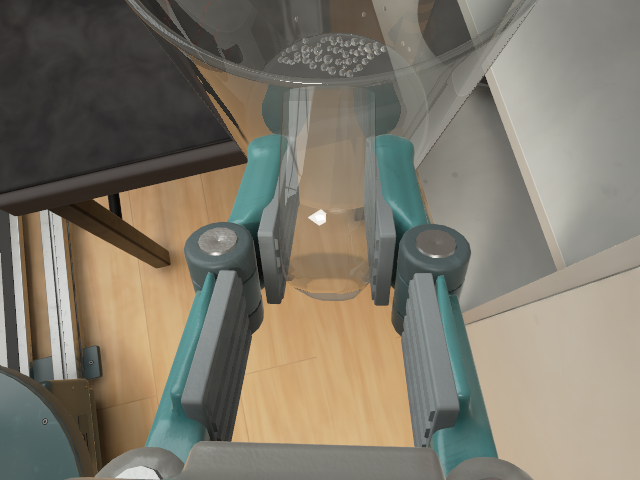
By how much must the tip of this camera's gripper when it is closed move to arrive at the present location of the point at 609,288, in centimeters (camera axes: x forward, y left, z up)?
(18.2, -18.7, -4.3)

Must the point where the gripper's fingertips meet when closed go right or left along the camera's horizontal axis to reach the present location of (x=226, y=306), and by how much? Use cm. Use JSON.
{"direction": "left", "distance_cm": 2.0}

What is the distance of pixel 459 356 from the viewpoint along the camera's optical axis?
0.270 feet

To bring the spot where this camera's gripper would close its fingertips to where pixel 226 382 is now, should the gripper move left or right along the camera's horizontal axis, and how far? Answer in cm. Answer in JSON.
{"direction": "left", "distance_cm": 2.0}

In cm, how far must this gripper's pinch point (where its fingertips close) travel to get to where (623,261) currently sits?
28.2

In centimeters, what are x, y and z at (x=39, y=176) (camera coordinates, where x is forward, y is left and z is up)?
(51.6, 29.9, 6.8)

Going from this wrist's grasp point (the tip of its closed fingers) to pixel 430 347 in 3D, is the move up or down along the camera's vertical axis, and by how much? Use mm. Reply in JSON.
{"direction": "down", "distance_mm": 30}

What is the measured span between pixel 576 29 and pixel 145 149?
463 mm

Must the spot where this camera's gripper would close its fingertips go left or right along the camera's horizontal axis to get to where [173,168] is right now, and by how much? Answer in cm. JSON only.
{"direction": "left", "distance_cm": 15.9}

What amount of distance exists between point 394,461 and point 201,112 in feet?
1.693

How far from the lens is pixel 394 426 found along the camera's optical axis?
870 millimetres

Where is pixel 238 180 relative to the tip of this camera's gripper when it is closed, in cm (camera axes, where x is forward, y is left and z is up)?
(86.6, 17.1, 11.2)

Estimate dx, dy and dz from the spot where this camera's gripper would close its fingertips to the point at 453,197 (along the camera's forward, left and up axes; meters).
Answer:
(0.663, -0.217, 0.059)

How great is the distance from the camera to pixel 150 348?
3.022ft

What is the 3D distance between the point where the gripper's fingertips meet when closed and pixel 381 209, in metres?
0.026

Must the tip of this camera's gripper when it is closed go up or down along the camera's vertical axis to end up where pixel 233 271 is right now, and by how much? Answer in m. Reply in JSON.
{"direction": "down", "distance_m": 0.018}

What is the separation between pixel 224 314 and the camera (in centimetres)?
9.0

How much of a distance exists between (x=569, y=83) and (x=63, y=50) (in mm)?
549

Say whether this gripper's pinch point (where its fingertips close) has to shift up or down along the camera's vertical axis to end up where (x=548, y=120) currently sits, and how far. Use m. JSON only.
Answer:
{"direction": "up", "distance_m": 0.104}

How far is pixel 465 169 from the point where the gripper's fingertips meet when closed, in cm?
72.4
